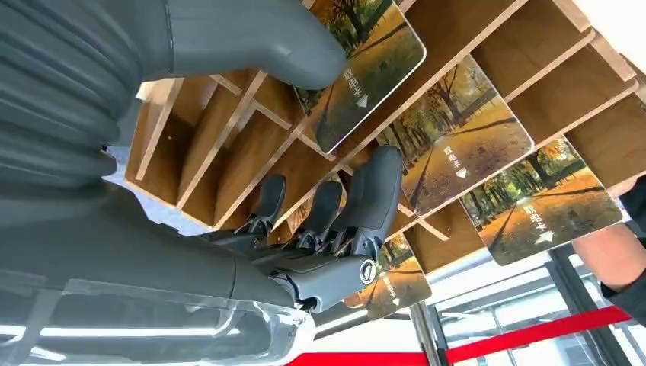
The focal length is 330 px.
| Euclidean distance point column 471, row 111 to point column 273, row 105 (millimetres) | 88 |
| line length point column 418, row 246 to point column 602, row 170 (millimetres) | 102 |
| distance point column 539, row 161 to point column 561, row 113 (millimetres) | 28 |
